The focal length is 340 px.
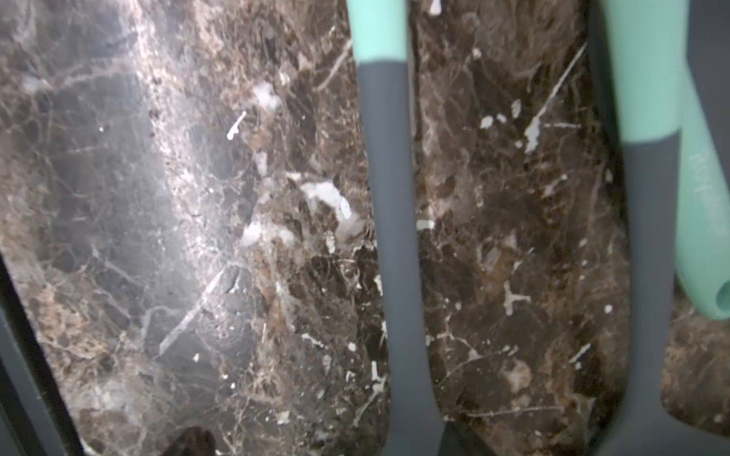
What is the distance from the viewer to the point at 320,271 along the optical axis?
128 mm

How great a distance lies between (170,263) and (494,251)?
0.121 metres

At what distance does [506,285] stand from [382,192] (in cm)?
7.0

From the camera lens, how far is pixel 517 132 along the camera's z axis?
128mm

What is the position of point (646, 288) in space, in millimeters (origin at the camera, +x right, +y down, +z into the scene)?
(92, 19, 124)

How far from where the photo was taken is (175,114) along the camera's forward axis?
10.9cm

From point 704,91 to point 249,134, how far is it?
0.156 m

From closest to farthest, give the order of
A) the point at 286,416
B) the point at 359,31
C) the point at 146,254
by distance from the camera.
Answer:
the point at 359,31 → the point at 146,254 → the point at 286,416

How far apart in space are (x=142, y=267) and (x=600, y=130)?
0.170m

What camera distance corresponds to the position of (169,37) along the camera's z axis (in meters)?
0.104

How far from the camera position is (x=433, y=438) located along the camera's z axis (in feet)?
0.398

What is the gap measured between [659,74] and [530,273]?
6.8 cm

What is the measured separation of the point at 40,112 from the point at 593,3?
0.592ft

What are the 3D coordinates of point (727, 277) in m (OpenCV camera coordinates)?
(0.129, 0.017, 0.139)

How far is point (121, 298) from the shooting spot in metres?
0.119

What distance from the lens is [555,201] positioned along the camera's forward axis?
13.6 cm

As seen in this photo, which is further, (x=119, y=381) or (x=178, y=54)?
(x=119, y=381)

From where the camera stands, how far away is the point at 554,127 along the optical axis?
0.425ft

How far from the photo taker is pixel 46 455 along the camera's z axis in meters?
0.128

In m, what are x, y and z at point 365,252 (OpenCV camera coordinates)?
(0.000, 0.009, 0.129)

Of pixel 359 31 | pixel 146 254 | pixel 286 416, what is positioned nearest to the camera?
pixel 359 31

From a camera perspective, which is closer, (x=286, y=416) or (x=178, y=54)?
(x=178, y=54)
